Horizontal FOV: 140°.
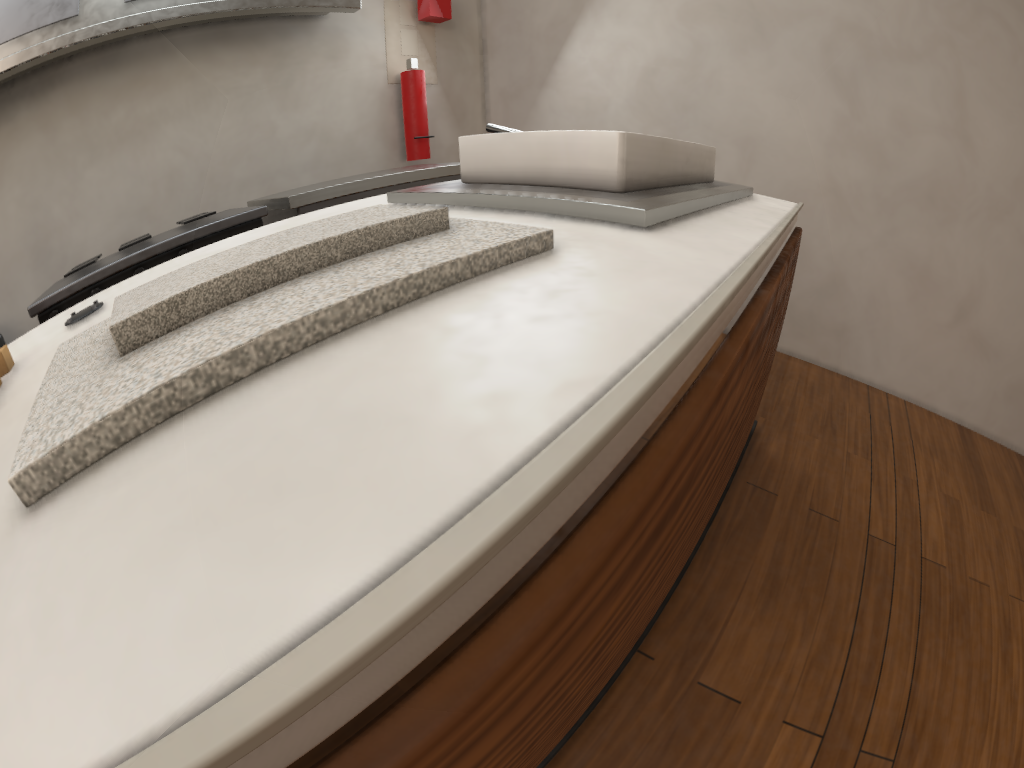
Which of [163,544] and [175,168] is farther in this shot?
[175,168]

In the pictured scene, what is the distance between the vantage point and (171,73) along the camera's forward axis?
43.23 inches

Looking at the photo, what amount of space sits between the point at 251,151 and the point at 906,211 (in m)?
3.28

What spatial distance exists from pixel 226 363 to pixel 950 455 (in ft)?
8.37

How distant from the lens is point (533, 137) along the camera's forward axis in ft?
2.27

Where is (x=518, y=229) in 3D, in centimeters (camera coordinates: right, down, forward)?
(0.7, -16.1, 41.8)

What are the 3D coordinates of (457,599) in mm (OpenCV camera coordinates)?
(-21, 85, 149)

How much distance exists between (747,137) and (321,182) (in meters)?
2.23

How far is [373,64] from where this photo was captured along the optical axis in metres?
1.88

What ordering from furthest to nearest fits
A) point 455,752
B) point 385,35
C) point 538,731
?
point 385,35 → point 538,731 → point 455,752

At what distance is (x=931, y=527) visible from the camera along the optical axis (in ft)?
3.13

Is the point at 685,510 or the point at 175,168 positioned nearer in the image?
the point at 685,510

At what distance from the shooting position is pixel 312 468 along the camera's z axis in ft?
0.52

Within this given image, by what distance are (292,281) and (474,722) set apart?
1.111 ft

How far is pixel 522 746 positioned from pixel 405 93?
277.4cm

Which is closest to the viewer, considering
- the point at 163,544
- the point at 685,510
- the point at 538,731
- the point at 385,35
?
the point at 163,544

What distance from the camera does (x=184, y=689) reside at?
73 millimetres

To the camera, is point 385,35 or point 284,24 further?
point 385,35

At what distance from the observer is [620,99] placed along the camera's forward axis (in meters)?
2.02

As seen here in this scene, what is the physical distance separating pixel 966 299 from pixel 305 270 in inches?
103.73

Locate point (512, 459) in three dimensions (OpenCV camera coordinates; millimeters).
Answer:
(0, 30, 162)

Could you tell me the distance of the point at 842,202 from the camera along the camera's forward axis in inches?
59.26

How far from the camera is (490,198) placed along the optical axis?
2.181 feet
